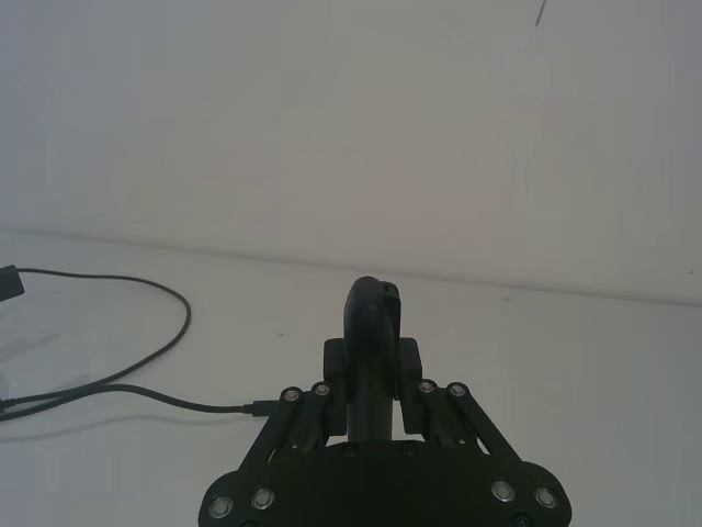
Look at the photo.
The surface at (527, 372) sits 39 cm from the camera.
Going straight from the surface at (527, 372) to the surface at (293, 295) covers 26 cm.
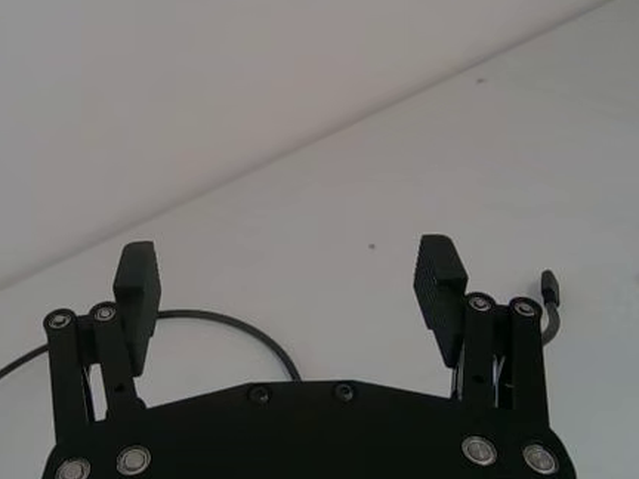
The surface at (404, 65) sits 60 cm from the camera.
Going straight from the surface at (382, 14) to the surface at (434, 297) covers 46 cm.
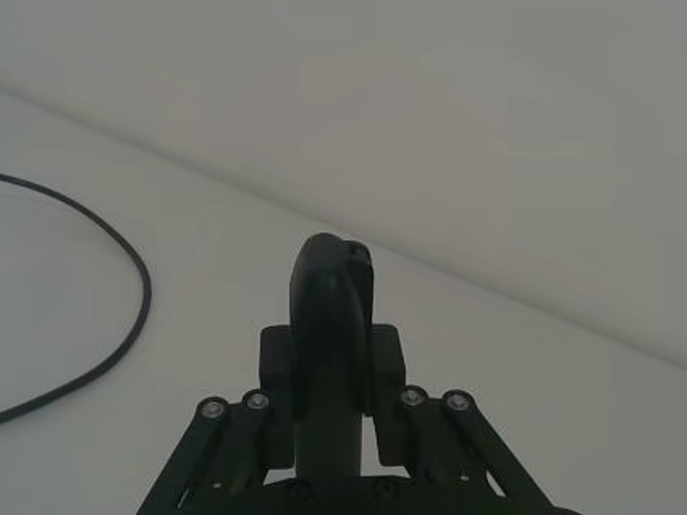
The surface at (679, 368) sits 41 cm from the camera.
Going straight from the surface at (101, 267) to the surface at (637, 307) covers 34 cm.
